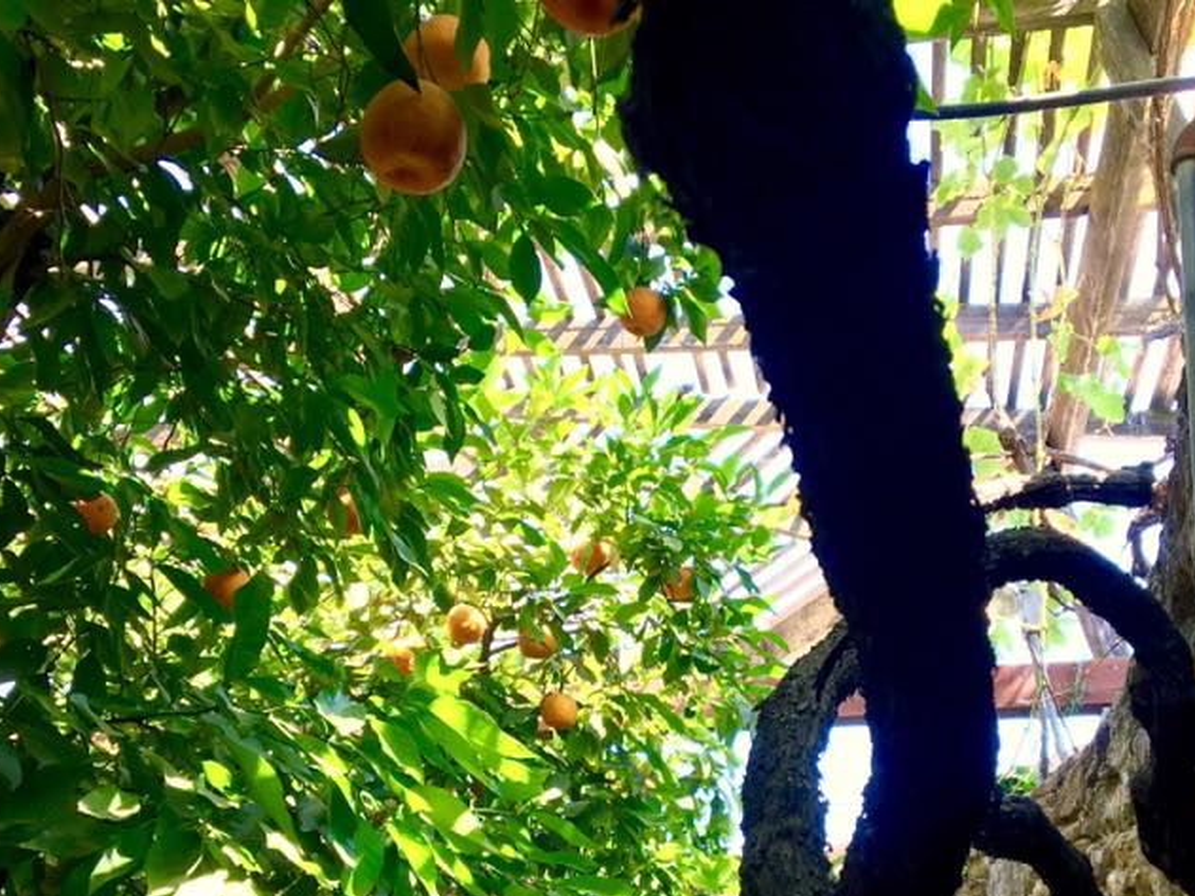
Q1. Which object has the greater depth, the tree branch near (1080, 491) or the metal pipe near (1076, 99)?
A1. tree branch

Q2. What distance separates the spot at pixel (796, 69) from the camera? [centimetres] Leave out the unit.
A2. 272.8

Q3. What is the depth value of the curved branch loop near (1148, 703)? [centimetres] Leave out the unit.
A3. 405.3

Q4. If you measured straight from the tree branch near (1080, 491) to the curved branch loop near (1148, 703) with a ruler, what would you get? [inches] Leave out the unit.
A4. 17.8

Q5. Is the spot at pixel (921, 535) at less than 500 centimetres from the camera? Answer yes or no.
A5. yes

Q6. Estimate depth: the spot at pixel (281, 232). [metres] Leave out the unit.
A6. 3.746

